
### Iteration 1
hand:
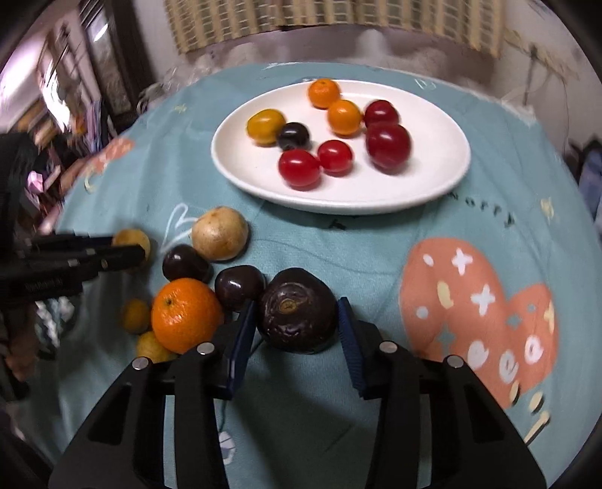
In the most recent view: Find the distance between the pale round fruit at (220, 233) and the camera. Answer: ~144mm

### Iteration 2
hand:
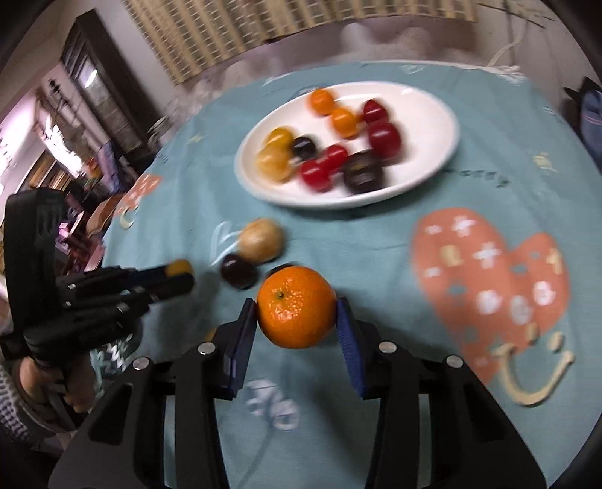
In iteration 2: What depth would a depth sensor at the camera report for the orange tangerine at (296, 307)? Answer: ~110mm

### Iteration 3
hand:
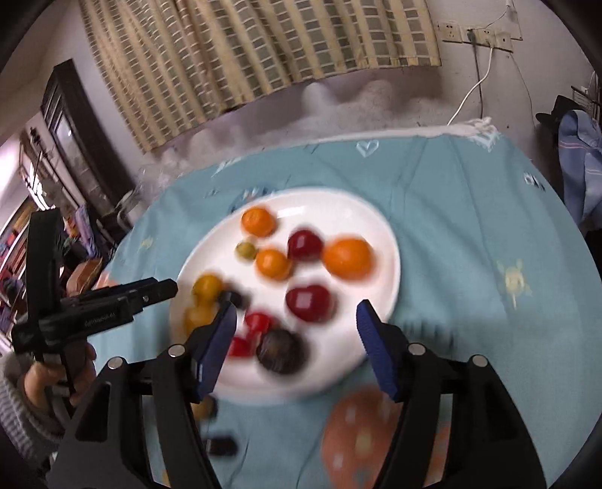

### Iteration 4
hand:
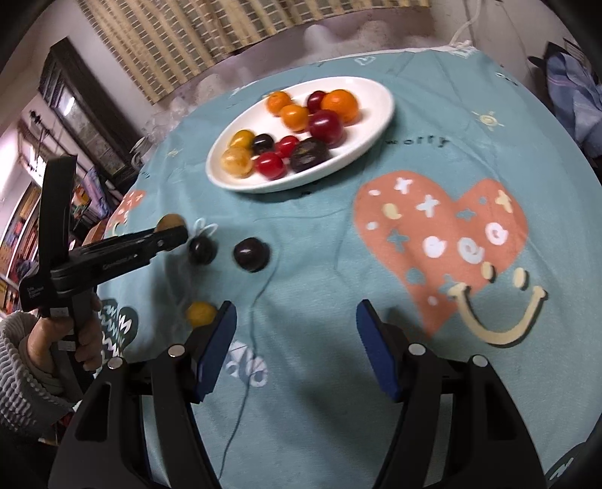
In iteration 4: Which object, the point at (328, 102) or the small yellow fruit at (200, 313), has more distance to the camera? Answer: the point at (328, 102)
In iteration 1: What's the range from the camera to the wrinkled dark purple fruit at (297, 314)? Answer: ~110mm

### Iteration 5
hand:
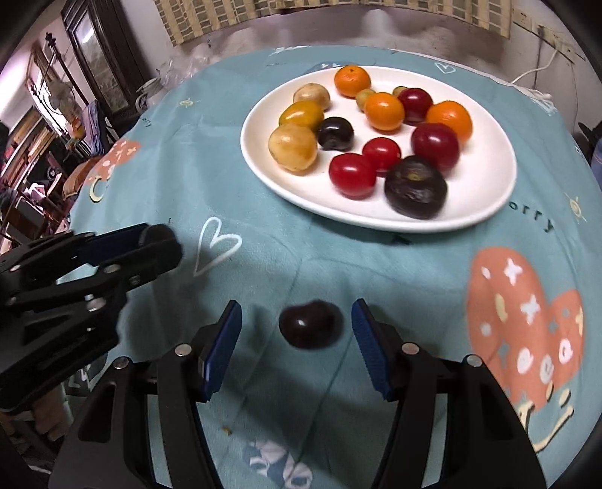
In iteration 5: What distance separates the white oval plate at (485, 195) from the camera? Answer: ~124mm
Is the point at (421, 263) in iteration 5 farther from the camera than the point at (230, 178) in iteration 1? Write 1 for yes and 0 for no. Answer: 0
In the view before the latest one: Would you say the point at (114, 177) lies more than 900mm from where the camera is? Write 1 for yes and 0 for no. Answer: 1
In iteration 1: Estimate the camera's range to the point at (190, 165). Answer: ~236mm
